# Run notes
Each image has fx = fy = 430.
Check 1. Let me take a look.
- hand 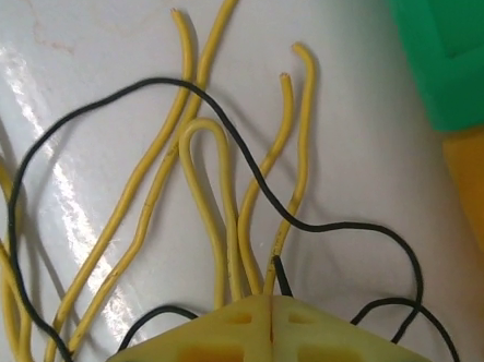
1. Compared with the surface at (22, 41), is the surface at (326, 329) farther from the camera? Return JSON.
{"estimate": false}
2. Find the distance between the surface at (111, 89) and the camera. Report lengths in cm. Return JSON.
{"estimate_cm": 12.2}
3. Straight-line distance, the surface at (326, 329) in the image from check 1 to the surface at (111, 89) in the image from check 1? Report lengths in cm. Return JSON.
{"estimate_cm": 8.6}
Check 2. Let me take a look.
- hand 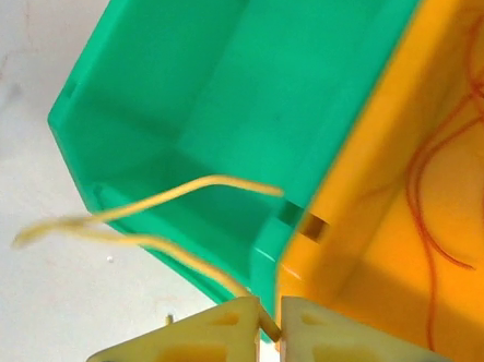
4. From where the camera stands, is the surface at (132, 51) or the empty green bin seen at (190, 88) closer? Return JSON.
{"estimate": "surface at (132, 51)"}
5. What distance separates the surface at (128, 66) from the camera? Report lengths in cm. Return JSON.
{"estimate_cm": 19.4}
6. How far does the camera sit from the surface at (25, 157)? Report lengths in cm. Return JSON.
{"estimate_cm": 29.9}
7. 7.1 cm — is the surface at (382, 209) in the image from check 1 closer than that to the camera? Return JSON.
{"estimate": false}
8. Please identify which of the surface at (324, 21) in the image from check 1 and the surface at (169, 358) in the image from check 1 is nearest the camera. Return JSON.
{"estimate": "surface at (169, 358) in the image from check 1"}
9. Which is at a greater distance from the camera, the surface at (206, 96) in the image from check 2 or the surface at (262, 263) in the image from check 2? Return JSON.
{"estimate": "surface at (206, 96) in the image from check 2"}
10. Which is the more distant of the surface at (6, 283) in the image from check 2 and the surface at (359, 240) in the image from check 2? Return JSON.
{"estimate": "surface at (6, 283) in the image from check 2"}
